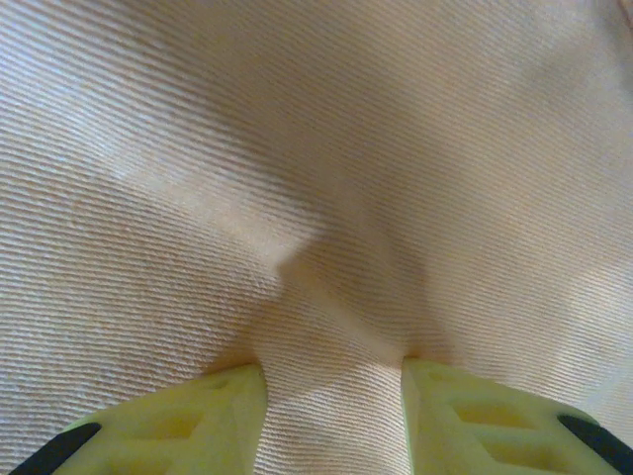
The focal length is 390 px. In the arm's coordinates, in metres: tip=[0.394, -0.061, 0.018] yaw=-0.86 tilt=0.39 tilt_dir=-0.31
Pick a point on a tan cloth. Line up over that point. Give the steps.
Tan cloth: pixel (317, 190)
Going straight down, the gripper lands at: (322, 371)
Error right in the image ≈ 0.000 m
Error up in the image ≈ 0.046 m
Image right, in the arm's axes = (cos(yaw), sin(yaw)) = (cos(-0.86), sin(-0.86)) = (0.652, -0.758)
Image up, in the arm's axes = (-sin(yaw), cos(yaw)) = (0.758, 0.652)
Move = error right × image right + error up × image up = 0.000 × (0.652, -0.758) + 0.046 × (0.758, 0.652) = (0.035, 0.030) m
New position = tip + move = (0.394, -0.061) + (0.035, 0.030) = (0.429, -0.031) m
Length of the move = √(0.035² + 0.030²) = 0.046 m
Lined up before moving (within 0.02 m)? 0.046 ≥ 0.02, so no
